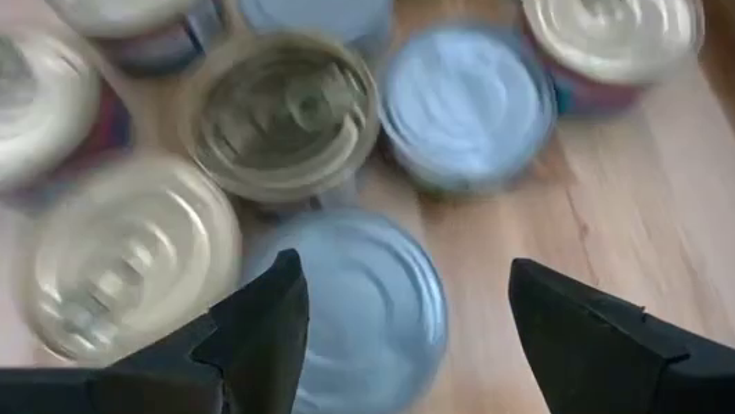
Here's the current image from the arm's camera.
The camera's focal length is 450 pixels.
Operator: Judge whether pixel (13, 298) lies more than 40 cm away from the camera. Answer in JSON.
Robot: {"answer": false}
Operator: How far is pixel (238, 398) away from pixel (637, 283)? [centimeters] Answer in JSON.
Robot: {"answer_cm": 21}
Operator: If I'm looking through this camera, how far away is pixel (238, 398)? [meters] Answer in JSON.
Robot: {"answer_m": 0.06}
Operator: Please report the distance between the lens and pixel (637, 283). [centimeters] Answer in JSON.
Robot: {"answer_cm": 21}
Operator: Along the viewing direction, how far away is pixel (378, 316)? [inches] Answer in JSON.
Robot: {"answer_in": 7}
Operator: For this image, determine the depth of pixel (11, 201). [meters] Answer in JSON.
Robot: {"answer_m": 0.20}
